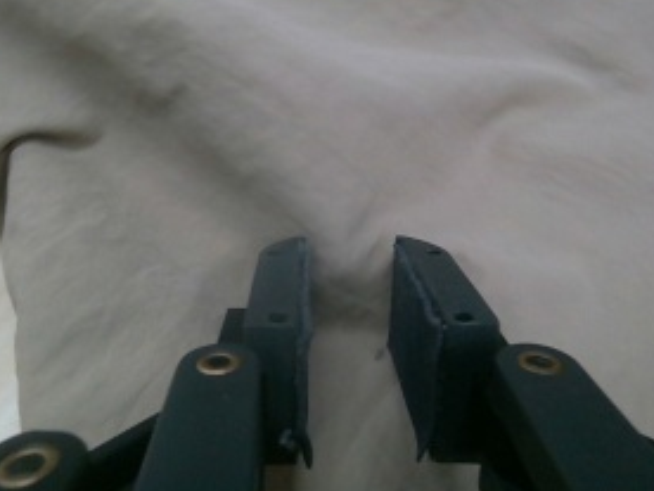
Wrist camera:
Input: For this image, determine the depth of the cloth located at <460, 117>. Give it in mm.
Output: 147 millimeters.
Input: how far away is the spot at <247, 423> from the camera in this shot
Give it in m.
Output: 0.060 meters.
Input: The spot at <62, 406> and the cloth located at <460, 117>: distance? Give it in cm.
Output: 12.2 centimeters.
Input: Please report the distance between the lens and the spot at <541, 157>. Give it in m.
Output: 0.151 meters.
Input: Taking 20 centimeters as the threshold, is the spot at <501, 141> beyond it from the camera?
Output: No.
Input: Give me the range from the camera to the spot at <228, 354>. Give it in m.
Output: 0.072 meters.
